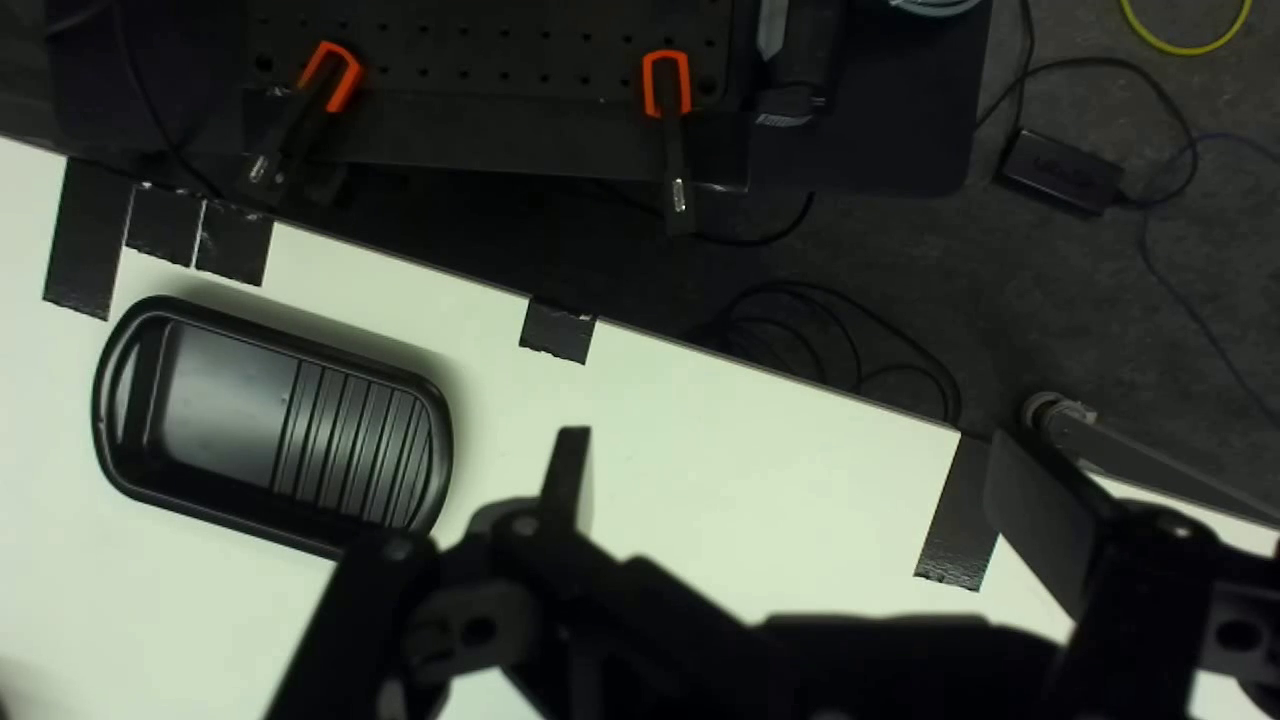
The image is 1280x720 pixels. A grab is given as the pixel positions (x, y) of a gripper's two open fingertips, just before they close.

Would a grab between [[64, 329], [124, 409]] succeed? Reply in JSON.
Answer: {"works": false, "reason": "finger_hits_object"}

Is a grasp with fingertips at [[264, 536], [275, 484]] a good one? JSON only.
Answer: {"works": true}

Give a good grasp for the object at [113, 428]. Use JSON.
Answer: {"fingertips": [[277, 359], [290, 311]]}

